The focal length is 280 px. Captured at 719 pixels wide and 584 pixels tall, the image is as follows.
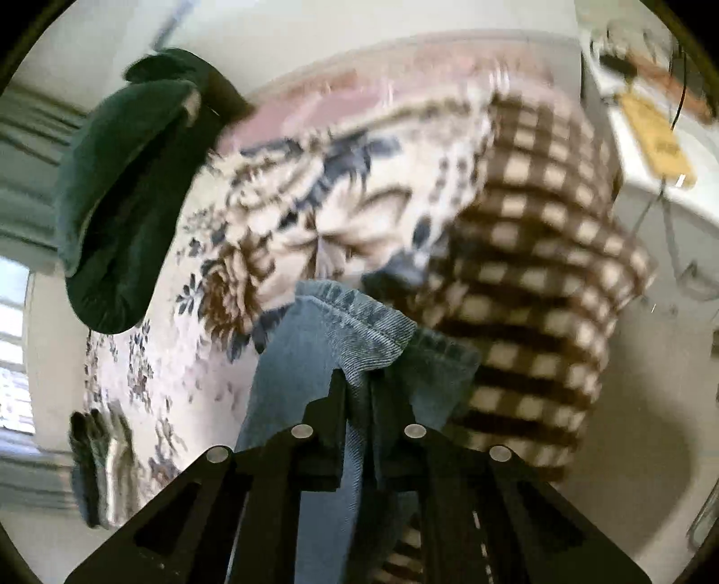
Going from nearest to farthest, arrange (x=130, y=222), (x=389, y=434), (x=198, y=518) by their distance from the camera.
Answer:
1. (x=198, y=518)
2. (x=389, y=434)
3. (x=130, y=222)

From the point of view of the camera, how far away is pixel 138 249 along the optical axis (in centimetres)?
36.1

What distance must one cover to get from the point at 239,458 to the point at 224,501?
1.6 centimetres

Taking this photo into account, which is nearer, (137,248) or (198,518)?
(198,518)

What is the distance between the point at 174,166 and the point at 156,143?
6.3 cm

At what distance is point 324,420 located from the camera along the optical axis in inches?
3.36

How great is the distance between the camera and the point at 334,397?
9.7 centimetres

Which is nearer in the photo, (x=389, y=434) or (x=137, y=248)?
(x=389, y=434)

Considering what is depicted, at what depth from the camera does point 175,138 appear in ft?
1.165

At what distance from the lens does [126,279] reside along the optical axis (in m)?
0.355

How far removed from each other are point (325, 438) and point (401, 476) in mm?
26

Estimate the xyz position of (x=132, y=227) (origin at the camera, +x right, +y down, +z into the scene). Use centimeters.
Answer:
(-37.9, -13.1, 33.4)

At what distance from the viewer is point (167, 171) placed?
1.200 ft

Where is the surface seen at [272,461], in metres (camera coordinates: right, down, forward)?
(-0.023, 0.042, 0.064)

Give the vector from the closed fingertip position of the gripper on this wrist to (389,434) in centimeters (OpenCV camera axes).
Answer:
(0.8, 0.3, -5.1)

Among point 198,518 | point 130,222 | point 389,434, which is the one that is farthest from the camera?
point 130,222

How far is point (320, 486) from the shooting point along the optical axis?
0.067 metres

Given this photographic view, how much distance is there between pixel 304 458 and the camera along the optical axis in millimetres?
71

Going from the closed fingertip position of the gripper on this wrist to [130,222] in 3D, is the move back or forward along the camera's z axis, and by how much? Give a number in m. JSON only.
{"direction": "forward", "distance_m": 0.200}

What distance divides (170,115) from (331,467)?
57.7 centimetres

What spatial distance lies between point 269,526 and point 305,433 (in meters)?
0.034

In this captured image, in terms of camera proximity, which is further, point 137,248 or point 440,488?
point 137,248

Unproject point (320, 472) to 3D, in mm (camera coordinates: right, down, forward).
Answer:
(-11, 46, 67)

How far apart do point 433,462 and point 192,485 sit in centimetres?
6.6

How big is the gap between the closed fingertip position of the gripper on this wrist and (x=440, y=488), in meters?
0.078

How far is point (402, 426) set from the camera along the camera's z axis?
0.081 meters
